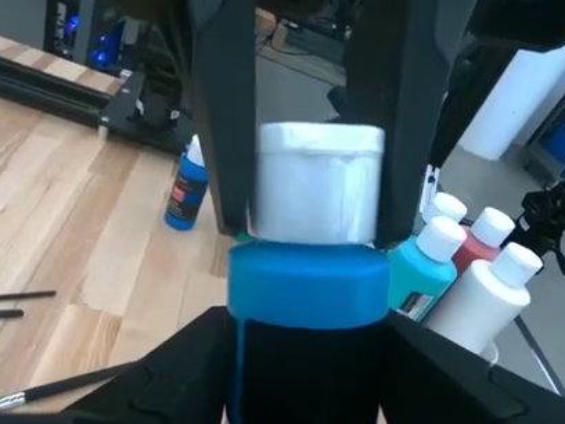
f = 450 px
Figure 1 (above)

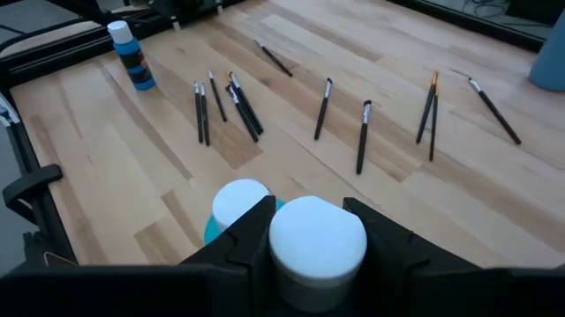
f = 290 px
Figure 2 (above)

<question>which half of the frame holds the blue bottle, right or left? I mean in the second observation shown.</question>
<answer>Left</answer>
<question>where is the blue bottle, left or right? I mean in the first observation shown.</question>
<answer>Right</answer>
